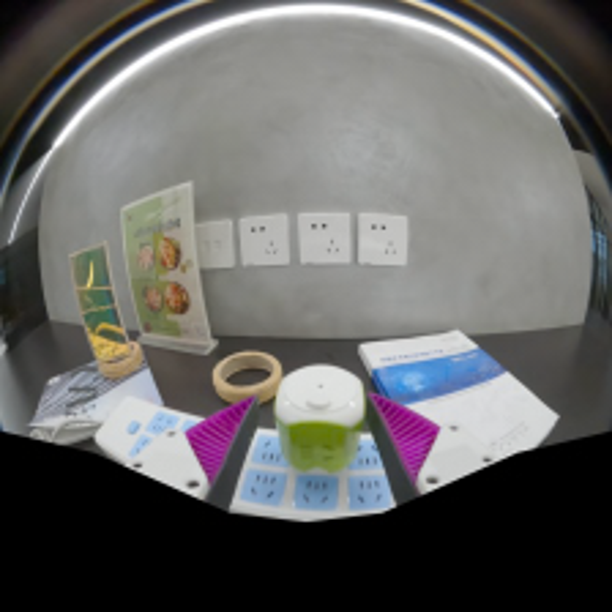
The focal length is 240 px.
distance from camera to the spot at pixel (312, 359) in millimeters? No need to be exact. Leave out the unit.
395
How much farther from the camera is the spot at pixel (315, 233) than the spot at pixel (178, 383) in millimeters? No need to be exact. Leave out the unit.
68
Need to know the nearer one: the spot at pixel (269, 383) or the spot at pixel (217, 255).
spot at pixel (269, 383)
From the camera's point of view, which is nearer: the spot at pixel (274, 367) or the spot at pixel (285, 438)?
spot at pixel (285, 438)
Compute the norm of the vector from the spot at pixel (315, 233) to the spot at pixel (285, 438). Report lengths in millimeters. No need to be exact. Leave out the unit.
330
